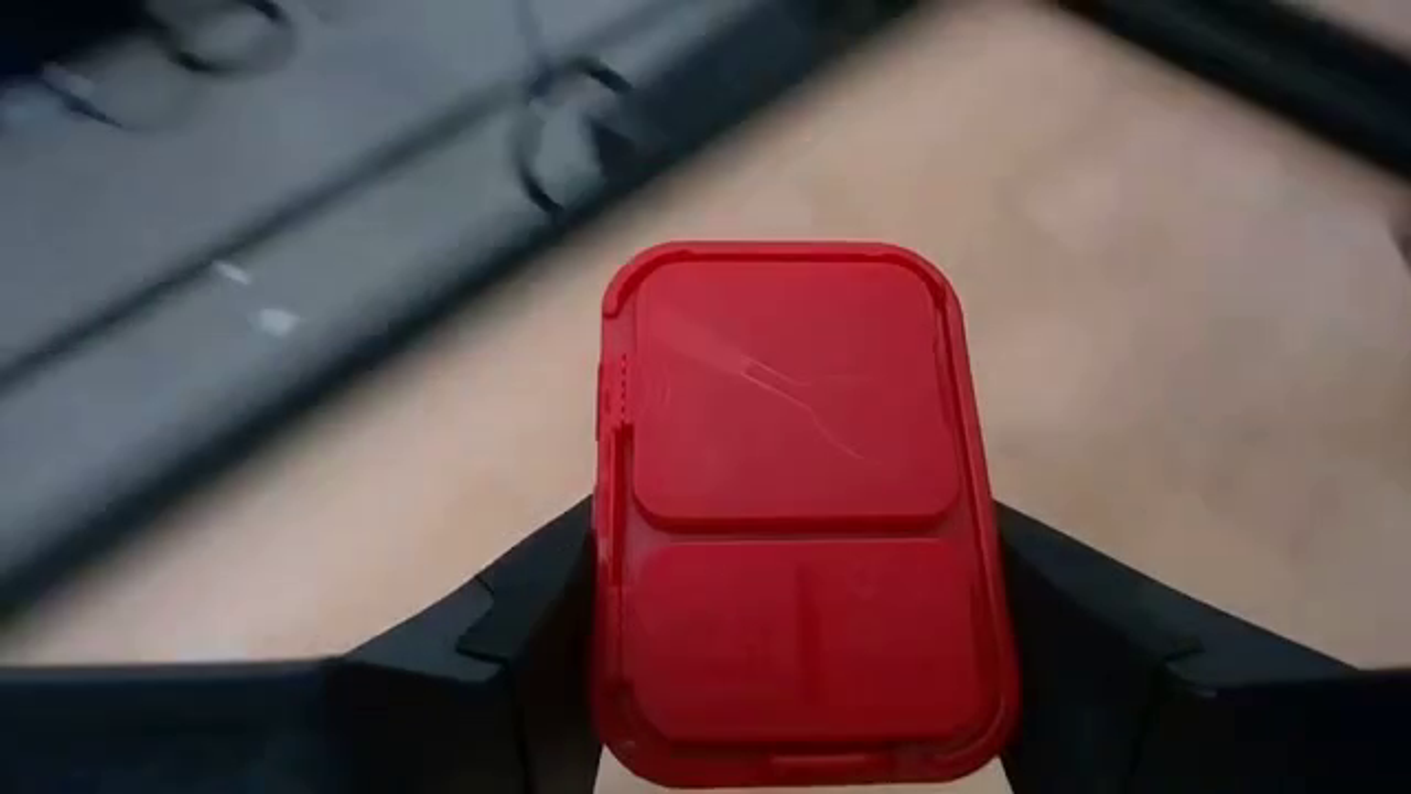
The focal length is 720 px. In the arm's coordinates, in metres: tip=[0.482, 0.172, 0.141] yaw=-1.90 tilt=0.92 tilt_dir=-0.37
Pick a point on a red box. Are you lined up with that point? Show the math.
Red box: pixel (796, 508)
Spot straight below the gripper: (777, 529)
Gap right in the picture ≈ -0.002 m
Gap up in the picture ≈ -0.008 m (as if seen from straight overhead; perspective puts the point's pixel above the landing spot)
Picture right, in the arm's axes = (cos(yaw), sin(yaw)) = (cos(-1.90), sin(-1.90)) = (-0.323, -0.946)
Picture up, in the arm's axes = (-sin(yaw), cos(yaw)) = (0.946, -0.323)
Move = gap right · picture right + gap up · picture up = -0.002 · (-0.323, -0.946) + (-0.008) · (0.946, -0.323) = (-0.007, 0.004) m
Goal = tip + move = (0.482, 0.172) + (-0.007, 0.004) = (0.475, 0.176) m
Distance to move = √((-0.007)² + 0.004²) = 0.008 m
Lined up (within 0.02 m)? 0.008 < 0.02, so yes
